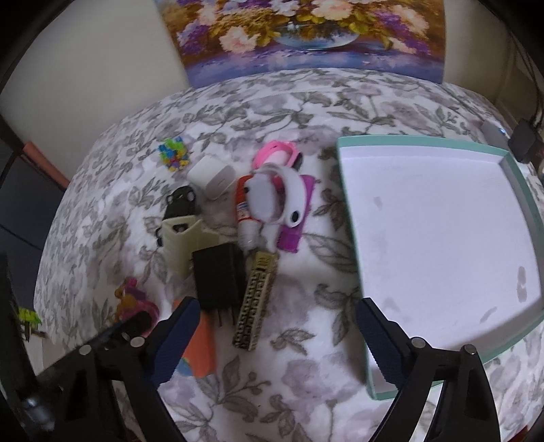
Reading the image from right to left, which do you come to first, the black toy car or the pink rounded toy?
=> the pink rounded toy
When the cream slatted plastic holder located at <180, 241> is dragged toward the photo's centre, which side of it leads, left or right?
=> right
Which way should the gripper drift, right or left, to bump into the cream slatted plastic holder located at <180, 241>?
=> left
A scan reads the image's pixels row by row starting from the bottom. Which does it reach first, the pink rounded toy or the gold-and-black patterned bar?
=> the gold-and-black patterned bar
